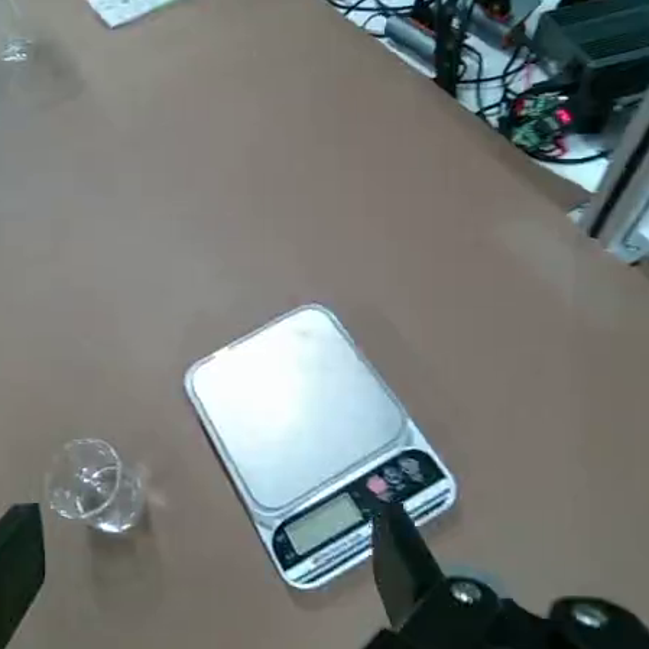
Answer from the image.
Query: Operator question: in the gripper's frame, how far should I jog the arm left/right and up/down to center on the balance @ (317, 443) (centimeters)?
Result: Move 6 centimeters right and 8 centimeters down.
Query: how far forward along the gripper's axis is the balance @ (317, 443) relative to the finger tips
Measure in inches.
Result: Looks like 11 inches.
